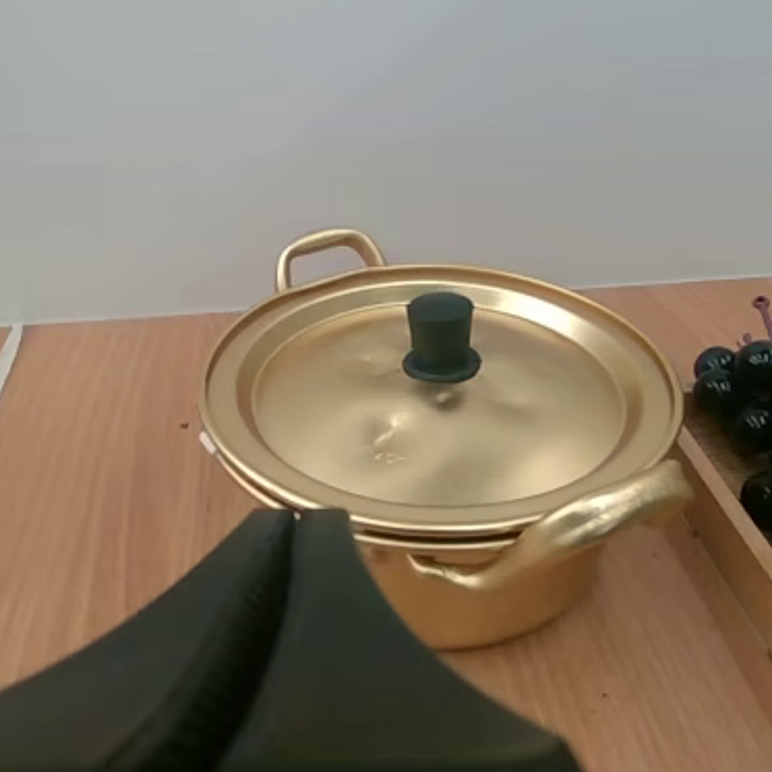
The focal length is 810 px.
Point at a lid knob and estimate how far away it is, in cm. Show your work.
Position in the image: (441, 357)
Opposite edges: (442, 292), (442, 381)
Size in the image = 381 − 292 = 89 px
Real size ≈ 3.2 cm
Depth = focal length × real size ÷ size in the image = 810 × 3.2 ÷ 89 = 29.1 cm
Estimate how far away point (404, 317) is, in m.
0.339
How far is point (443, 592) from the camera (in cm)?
24.8
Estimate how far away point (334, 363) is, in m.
0.303
